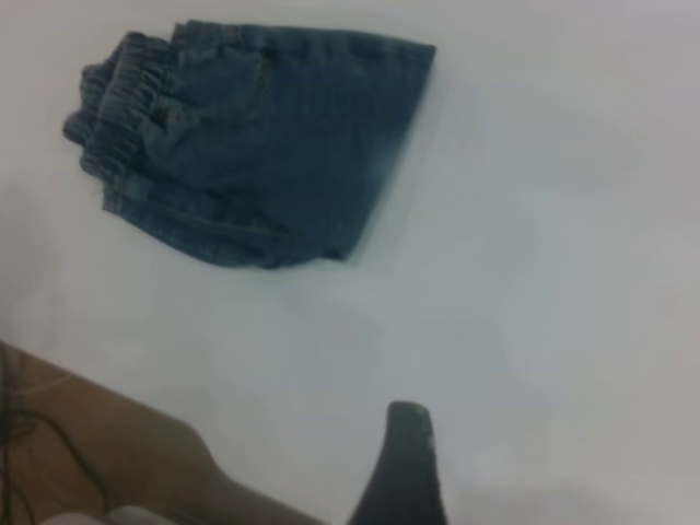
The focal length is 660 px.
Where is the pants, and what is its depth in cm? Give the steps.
Position in the image: (273, 131)
Opposite edges: (63, 134), (398, 156)
Apparent span = sqrt((398 - 63)**2 + (156 - 134)**2) = 336 px
Real span ~ 30.7 cm
Depth = focal length * real span / apparent span = 660 * 30.7 / 336 = 60.3 cm
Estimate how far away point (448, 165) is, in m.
0.555
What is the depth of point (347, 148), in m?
0.557
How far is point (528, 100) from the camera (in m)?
0.557
